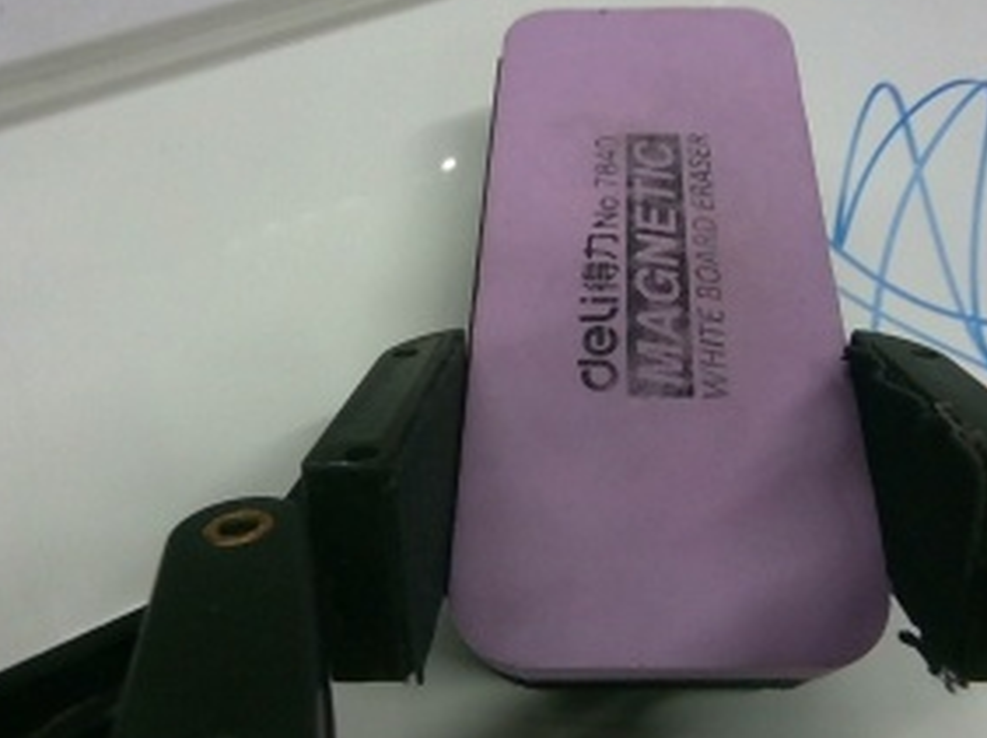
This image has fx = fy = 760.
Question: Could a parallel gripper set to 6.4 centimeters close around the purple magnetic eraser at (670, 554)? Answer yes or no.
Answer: yes

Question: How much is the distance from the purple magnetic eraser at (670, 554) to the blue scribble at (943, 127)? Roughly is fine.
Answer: 14 centimeters

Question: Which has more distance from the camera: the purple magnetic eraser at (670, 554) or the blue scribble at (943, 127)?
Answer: the blue scribble

